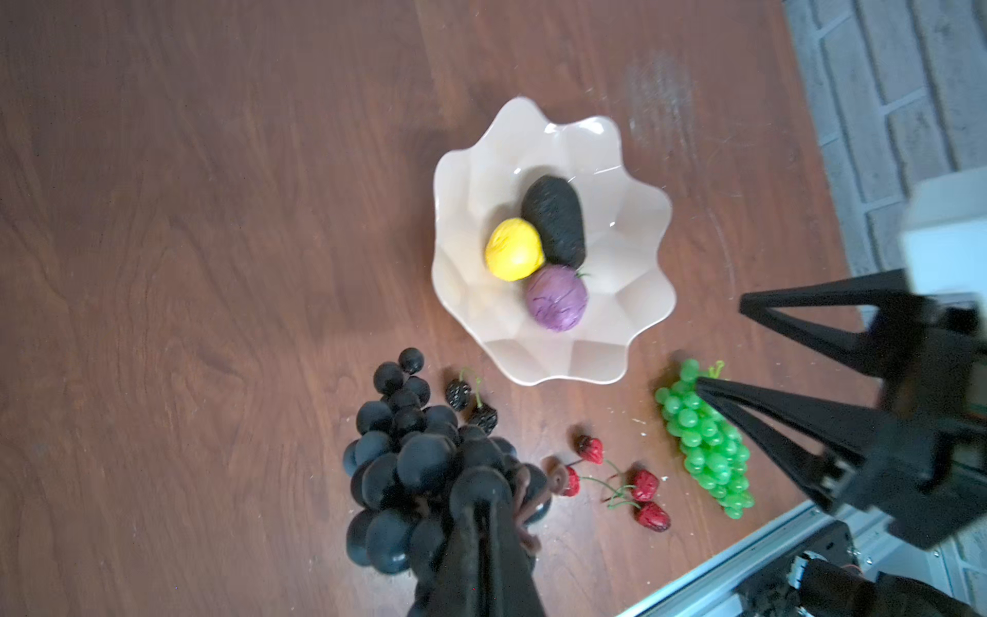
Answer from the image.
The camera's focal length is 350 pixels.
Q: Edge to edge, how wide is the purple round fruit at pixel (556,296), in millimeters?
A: 57 mm.
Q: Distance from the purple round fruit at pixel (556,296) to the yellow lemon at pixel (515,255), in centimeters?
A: 5.2 cm.
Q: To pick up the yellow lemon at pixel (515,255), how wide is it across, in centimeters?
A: 5.4 cm.
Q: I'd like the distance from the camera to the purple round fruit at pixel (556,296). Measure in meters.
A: 0.319 m.
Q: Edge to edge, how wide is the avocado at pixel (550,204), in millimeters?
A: 46 mm.
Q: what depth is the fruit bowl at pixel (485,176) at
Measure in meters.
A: 0.338 m.
